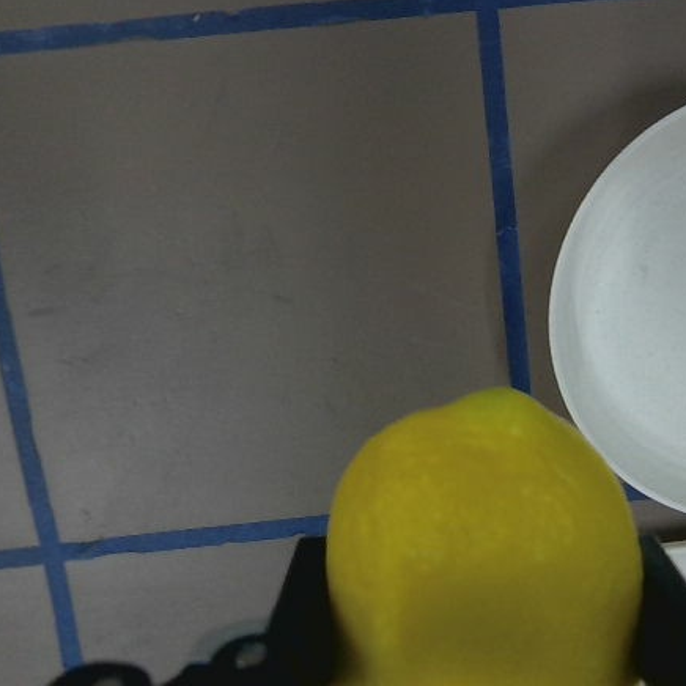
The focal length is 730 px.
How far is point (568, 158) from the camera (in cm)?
33.6
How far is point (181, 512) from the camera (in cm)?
35.9
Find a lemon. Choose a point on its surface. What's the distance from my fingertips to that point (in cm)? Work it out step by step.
Where the fingertips would meet: at (475, 571), depth ≈ 16.0 cm
Lemon: at (486, 560), depth ≈ 13.3 cm
Forward = object depth - fingertip depth = 13.3 - 16.0 = -2.7 cm
Right of the fingertips ≈ 0.0 cm
Down from the fingertips ≈ -1.2 cm
Distance = √(forward² + right² + down²) = √((-2.7)² + 0.0² + (-1.2)²) = 3.0 cm
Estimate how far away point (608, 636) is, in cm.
13.5
